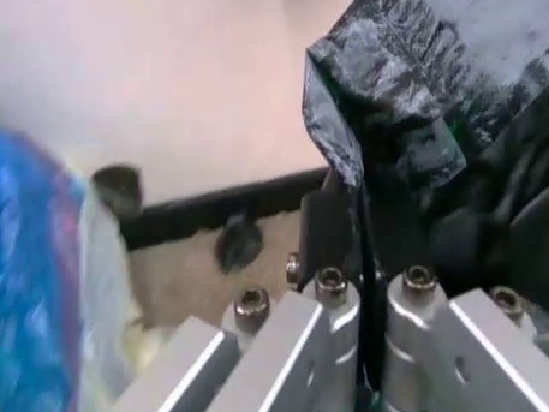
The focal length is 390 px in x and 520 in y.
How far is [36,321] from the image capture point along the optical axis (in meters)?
0.356

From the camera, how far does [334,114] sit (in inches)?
5.09

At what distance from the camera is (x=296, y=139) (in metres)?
0.697

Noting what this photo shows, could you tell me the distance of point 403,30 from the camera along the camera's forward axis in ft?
0.407

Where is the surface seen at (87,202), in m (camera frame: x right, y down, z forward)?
(-0.196, -0.004, 0.432)

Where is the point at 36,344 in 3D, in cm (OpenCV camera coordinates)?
(-20.2, 8.8, 35.9)

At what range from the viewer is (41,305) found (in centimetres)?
35.6

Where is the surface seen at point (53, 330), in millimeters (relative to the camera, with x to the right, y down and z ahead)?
(-190, 81, 361)

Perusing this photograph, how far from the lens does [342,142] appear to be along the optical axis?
0.128 meters

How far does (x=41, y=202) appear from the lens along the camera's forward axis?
14.68 inches

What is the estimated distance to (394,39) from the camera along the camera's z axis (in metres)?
0.125

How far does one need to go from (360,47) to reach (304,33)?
0.490 metres

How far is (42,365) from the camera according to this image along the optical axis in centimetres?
36.0
